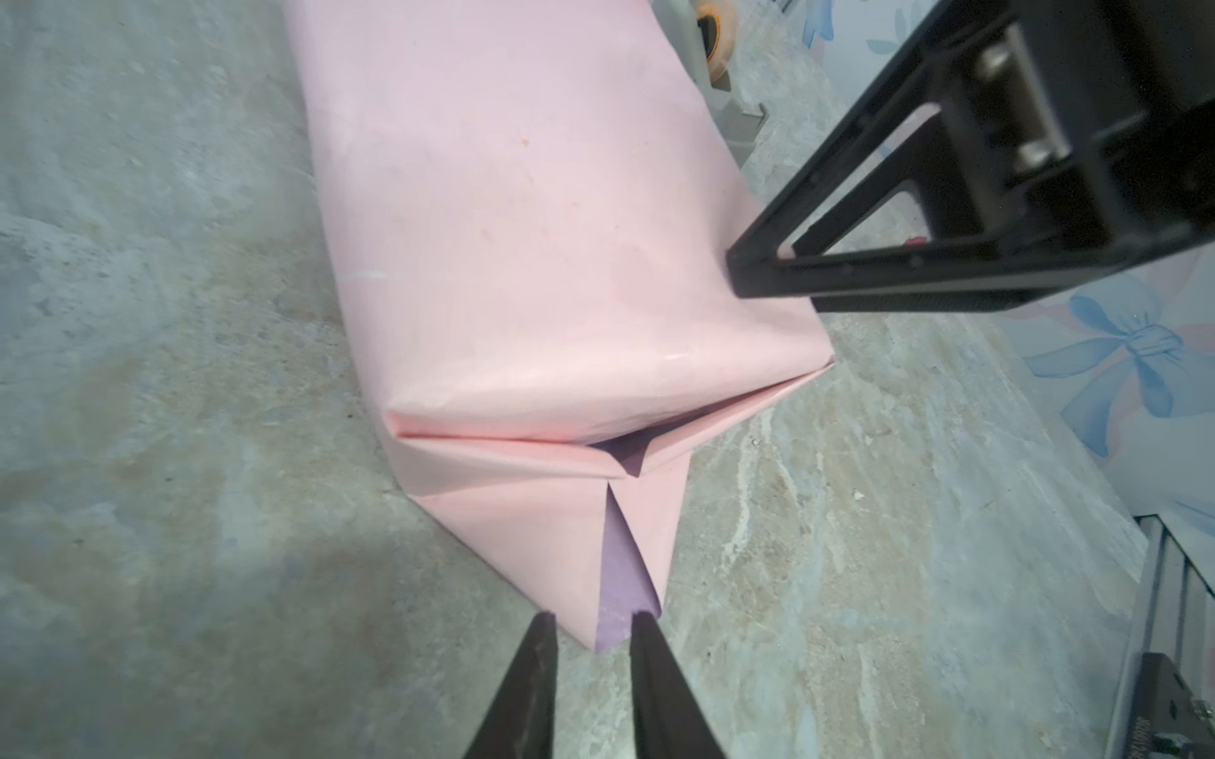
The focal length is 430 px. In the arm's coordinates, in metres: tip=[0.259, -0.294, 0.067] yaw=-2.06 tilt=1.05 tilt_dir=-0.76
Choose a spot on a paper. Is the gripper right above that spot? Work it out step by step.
Paper: at (527, 229)
Spot straight below the gripper: (528, 632)
Error right in the image: about -0.031 m
Error up in the image: about 0.079 m
Image right, in the arm's axes = (cos(yaw), sin(yaw)) = (cos(-2.06), sin(-2.06)) = (-0.470, -0.883)
Image up, in the arm's axes = (-sin(yaw), cos(yaw)) = (0.883, -0.470)
Move = error right * image right + error up * image up = -0.031 * (-0.470, -0.883) + 0.079 * (0.883, -0.470) = (0.084, -0.010) m
New position = tip + move = (0.259, -0.294) + (0.084, -0.010) = (0.343, -0.304) m
Length of the move = sqrt(0.084^2 + (-0.010)^2) = 0.085 m
Lined up (within 0.02 m)? 0.085 >= 0.02, so no
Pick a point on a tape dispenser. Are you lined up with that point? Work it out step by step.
Tape dispenser: at (717, 33)
Spot straight below the gripper: (528, 632)
Error right in the image: about 0.084 m
Error up in the image: about 0.325 m
Image right, in the arm's axes = (cos(yaw), sin(yaw)) = (cos(-2.06), sin(-2.06)) = (-0.470, -0.883)
Image up, in the arm's axes = (-sin(yaw), cos(yaw)) = (0.883, -0.470)
Move = error right * image right + error up * image up = 0.084 * (-0.470, -0.883) + 0.325 * (0.883, -0.470) = (0.247, -0.227) m
New position = tip + move = (0.259, -0.294) + (0.247, -0.227) = (0.506, -0.521) m
Length of the move = sqrt(0.247^2 + (-0.227)^2) = 0.335 m
Lined up (within 0.02 m)? 0.335 >= 0.02, so no
